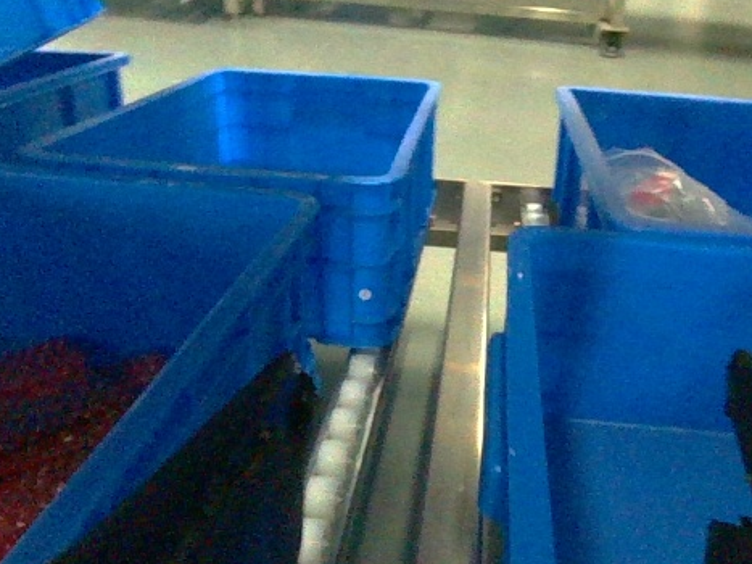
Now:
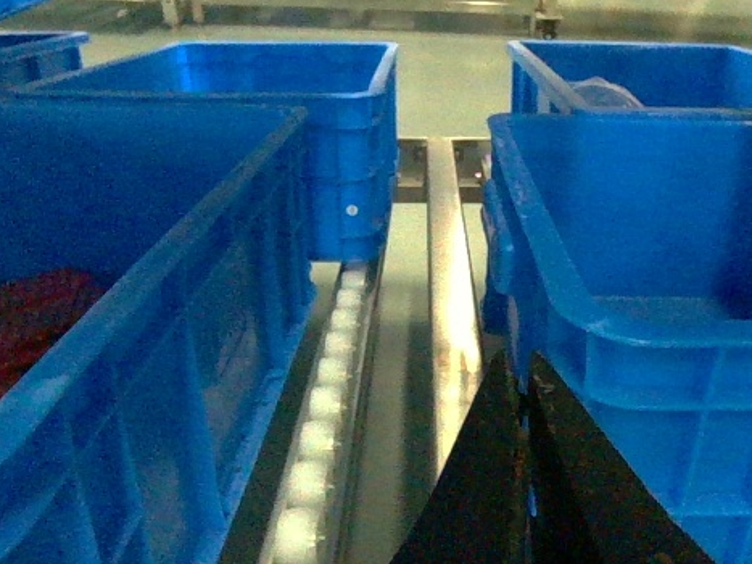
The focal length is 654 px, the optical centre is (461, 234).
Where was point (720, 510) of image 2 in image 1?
out of view
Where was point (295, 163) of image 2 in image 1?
[296, 268]
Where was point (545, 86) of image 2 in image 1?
[587, 168]
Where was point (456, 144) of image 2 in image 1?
[496, 188]
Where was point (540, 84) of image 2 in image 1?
[583, 164]
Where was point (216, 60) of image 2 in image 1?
[254, 89]
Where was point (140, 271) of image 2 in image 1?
[47, 525]
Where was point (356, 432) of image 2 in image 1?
out of view
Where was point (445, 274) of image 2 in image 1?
[458, 371]
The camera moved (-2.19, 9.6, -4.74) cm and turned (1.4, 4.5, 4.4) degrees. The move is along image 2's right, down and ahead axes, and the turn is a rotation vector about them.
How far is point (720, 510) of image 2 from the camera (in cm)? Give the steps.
Match in image 1: out of view, so can't triangulate
Estimated depth ~ 23.7 cm
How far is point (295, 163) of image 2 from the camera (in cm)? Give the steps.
Match in image 1: (296, 268)
Lens distortion: small
Without the rotation = (296, 268) rotated by (-1.4, -4.5, -4.4) degrees = (244, 300)
Disparity in y = 300 - 163 = 137 px
Pixels from centre = 300 - 234 = 66 px
Depth = (focal length * move down - pixels from centre * move ahead) / disparity = (654 * 9.6 - 66 * (-4.74)) / 137 = (6278.4 - (-312.84)) / 137 = 6591.24 / 137 = 48.1 cm
